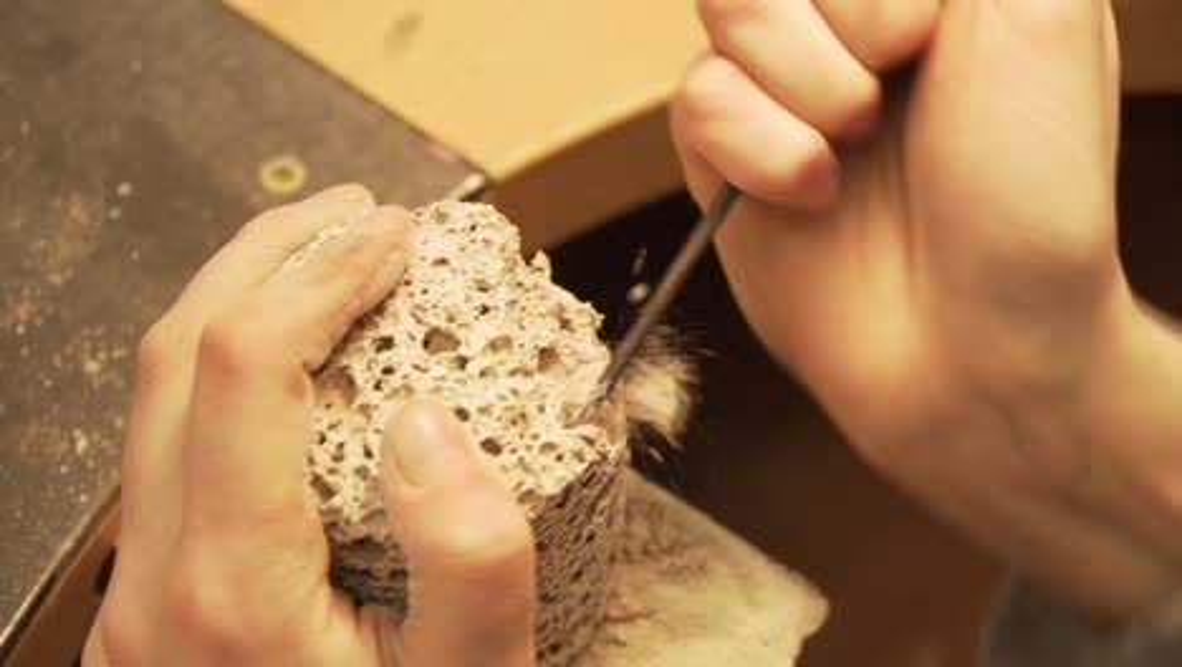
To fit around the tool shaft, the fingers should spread 0.004 metres.
